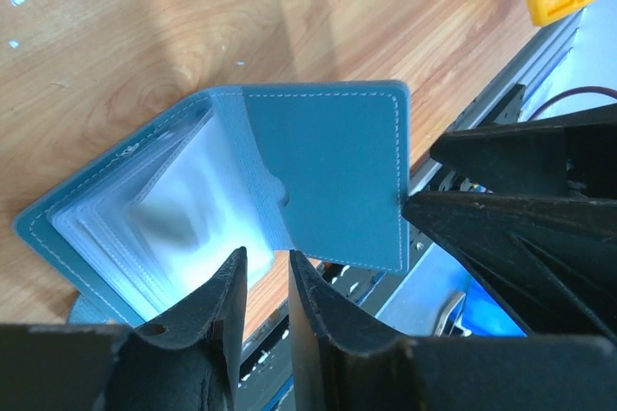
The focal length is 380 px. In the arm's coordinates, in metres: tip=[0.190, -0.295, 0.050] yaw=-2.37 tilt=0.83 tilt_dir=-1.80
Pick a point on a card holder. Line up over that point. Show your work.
Card holder: at (262, 169)
Where the gripper would land: (222, 227)
Gap right in the image ≈ 0.020 m
Gap up in the image ≈ 0.025 m
Image right, in the arm's axes = (cos(yaw), sin(yaw)) = (cos(-2.37), sin(-2.37)) = (-0.717, -0.697)
Image up, in the arm's axes = (-sin(yaw), cos(yaw)) = (0.697, -0.717)
Move = gap right * image right + gap up * image up = 0.020 * (-0.717, -0.697) + 0.025 * (0.697, -0.717) = (0.003, -0.032) m
New position = tip + move = (0.190, -0.295) + (0.003, -0.032) = (0.193, -0.327) m
Length of the move = sqrt(0.003^2 + (-0.032)^2) = 0.032 m
Lined up already (within 0.02 m)? 0.032 >= 0.02, so no
